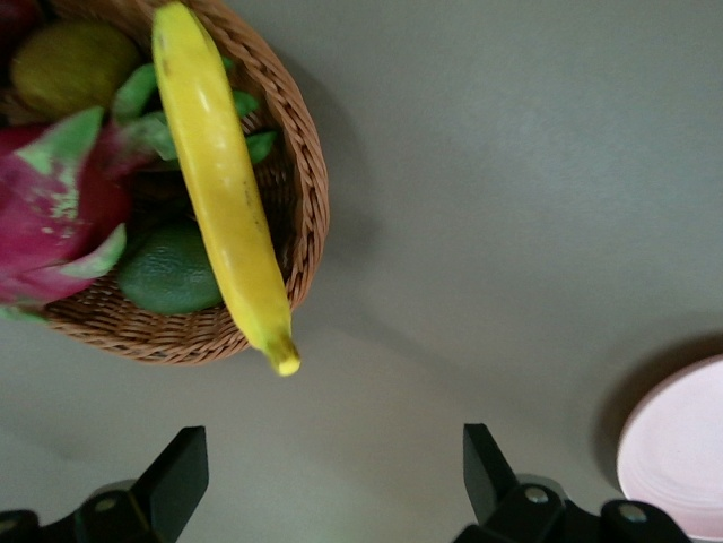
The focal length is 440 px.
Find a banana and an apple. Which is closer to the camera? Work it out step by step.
Banana: at (194, 87), depth ≈ 21.6 cm
Apple: at (20, 25), depth ≈ 26.1 cm
Comparison: 21.6 < 26.1
Closer to the camera: banana
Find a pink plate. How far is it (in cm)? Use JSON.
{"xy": [671, 438], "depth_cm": 37.3}
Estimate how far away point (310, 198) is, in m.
0.255
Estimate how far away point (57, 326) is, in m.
0.300
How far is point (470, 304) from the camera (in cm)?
34.7
